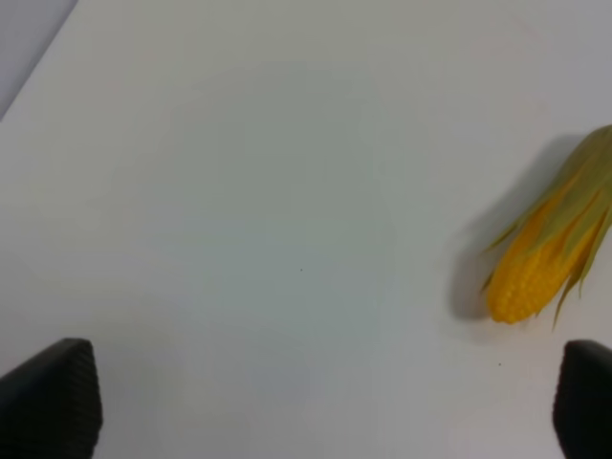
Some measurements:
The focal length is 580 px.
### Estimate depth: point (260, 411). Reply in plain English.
From where the picture was taken, point (260, 411) is about 14.1 in away.

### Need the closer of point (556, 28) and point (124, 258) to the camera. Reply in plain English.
Looking at point (556, 28) and point (124, 258), what sits nearer the lens is point (124, 258).

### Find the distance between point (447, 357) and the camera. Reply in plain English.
From the viewpoint of this photo, point (447, 357) is 15.2 in away.

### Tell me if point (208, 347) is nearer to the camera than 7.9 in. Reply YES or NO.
NO

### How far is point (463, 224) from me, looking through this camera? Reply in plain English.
Point (463, 224) has a depth from the camera of 17.1 in.

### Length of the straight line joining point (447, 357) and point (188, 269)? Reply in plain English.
Going straight from point (447, 357) to point (188, 269) covers 7.3 in.

